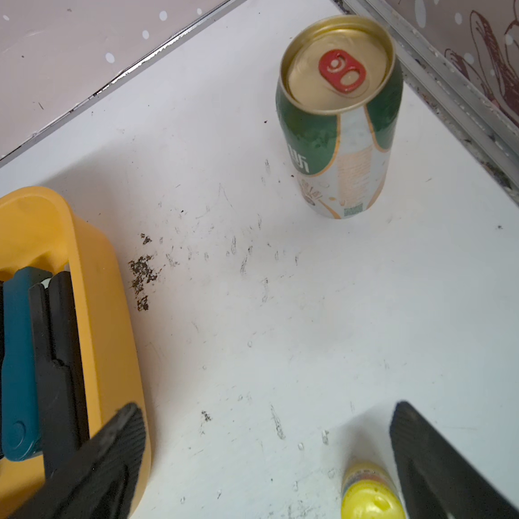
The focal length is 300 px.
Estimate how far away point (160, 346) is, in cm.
25.1
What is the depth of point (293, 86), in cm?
15.1
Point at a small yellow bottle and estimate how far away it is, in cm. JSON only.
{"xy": [370, 501], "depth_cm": 16.1}
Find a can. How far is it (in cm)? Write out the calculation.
Location: (339, 80)
Opposite edges: (277, 106), (394, 124)
Size in the image = √((394 - 277)² + (124 - 106)²) = 118 px
Actual size ≈ 6.0 cm
Depth = focal length · actual size / size in the image = 300 · 6.0 / 118 = 15.3 cm
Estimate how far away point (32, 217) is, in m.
0.252
